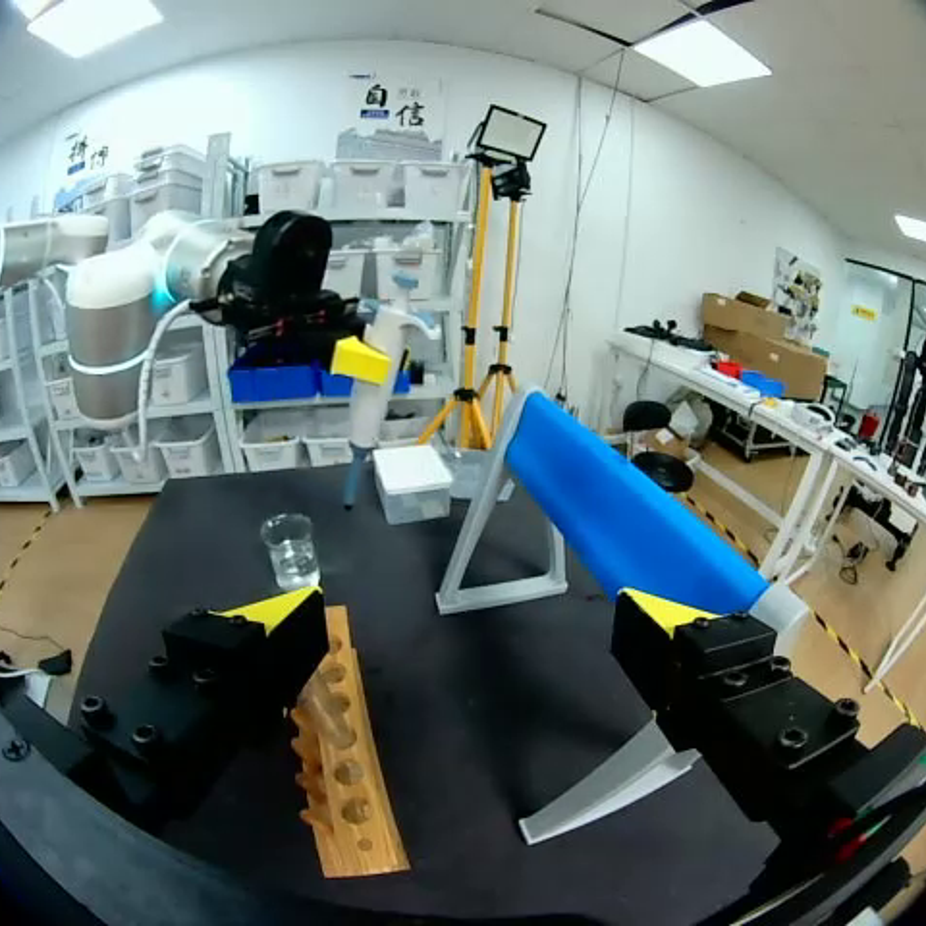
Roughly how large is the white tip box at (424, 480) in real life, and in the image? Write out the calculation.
Real span ≈ 11.4 cm
Endpoints: (379, 489), (453, 475)
Span in the image = √((453 − 379)² + (489 − 475)²) = 75 px
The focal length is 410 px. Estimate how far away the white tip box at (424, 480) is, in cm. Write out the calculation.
Depth = focal length × real span / span in the image = 410 × 11.4 / 75 = 62.3 cm
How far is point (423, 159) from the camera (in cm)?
185.1
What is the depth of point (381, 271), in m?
1.581
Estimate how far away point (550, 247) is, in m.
2.295
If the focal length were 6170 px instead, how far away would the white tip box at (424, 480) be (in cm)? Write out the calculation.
Depth = focal length × real span / span in the image = 6170 × 11.4 / 75 = 937.8 cm
